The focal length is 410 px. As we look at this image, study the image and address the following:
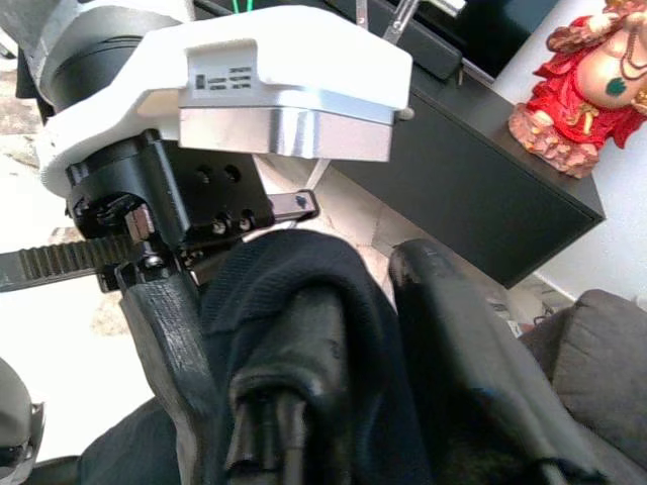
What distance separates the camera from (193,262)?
115mm

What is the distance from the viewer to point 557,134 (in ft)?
3.484

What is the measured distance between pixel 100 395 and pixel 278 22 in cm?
90.1

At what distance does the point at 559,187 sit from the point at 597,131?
0.213 metres

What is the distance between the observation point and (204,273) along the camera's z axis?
0.118 meters

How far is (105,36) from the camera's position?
12.3 centimetres

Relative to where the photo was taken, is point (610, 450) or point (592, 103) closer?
point (610, 450)

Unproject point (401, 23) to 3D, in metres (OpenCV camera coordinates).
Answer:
(0.115, -0.319, 0.597)

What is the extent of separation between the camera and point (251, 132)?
0.257ft

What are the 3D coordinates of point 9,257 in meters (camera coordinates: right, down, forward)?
(-0.077, 0.004, 0.099)

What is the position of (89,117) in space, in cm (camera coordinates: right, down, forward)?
(-6.0, -3.1, 10.4)

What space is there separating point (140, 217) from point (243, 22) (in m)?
0.060

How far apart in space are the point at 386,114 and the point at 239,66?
0.033m

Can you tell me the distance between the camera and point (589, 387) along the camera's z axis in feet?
2.223

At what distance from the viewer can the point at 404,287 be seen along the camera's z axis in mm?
78

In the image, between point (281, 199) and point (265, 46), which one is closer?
point (265, 46)

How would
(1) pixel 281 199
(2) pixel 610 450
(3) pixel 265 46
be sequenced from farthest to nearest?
(2) pixel 610 450
(1) pixel 281 199
(3) pixel 265 46

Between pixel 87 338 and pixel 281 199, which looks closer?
pixel 281 199

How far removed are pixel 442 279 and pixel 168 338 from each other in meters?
0.072

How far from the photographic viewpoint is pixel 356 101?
0.266ft

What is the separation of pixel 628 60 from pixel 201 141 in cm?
124.3

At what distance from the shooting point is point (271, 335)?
61mm

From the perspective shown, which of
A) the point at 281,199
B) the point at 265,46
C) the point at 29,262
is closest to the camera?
the point at 265,46
